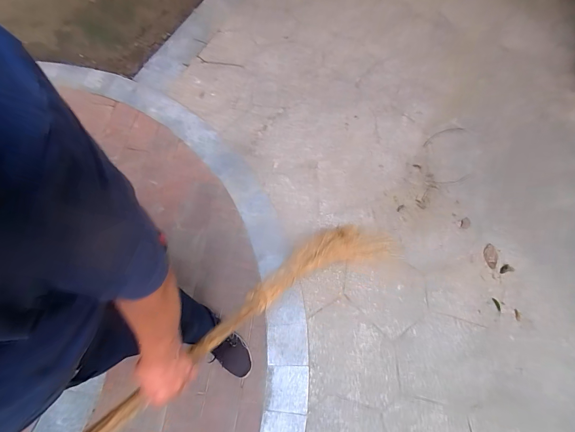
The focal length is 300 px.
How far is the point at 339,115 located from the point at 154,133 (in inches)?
34.96

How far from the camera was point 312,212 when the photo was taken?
1.307 metres

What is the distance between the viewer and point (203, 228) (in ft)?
4.073

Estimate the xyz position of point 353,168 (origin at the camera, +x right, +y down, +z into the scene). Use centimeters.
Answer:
(30.5, -22.3, 141.4)

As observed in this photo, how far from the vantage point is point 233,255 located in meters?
1.196

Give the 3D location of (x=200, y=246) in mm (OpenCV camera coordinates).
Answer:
(-345, 119, 1198)

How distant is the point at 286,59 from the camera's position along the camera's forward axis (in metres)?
1.686

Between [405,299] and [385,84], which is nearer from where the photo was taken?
[405,299]

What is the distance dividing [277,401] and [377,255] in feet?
2.118

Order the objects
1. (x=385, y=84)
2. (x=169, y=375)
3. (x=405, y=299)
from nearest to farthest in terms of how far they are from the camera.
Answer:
(x=169, y=375), (x=405, y=299), (x=385, y=84)

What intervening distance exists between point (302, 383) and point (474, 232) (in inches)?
37.79

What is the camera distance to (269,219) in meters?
1.290

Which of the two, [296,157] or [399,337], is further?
[296,157]

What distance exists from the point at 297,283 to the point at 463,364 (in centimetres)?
68.9

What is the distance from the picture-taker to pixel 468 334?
3.869 feet

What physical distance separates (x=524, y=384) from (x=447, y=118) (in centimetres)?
120.5

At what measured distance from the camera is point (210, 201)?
4.225 ft

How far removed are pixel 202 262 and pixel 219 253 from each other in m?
0.074

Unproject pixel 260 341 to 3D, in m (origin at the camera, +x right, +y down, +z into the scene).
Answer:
(-0.100, 0.456, 1.102)

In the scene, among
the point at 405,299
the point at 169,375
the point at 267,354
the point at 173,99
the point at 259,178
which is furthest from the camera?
the point at 173,99

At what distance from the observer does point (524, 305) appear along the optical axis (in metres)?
1.237

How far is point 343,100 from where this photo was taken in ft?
5.106

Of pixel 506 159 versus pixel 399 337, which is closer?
pixel 399 337
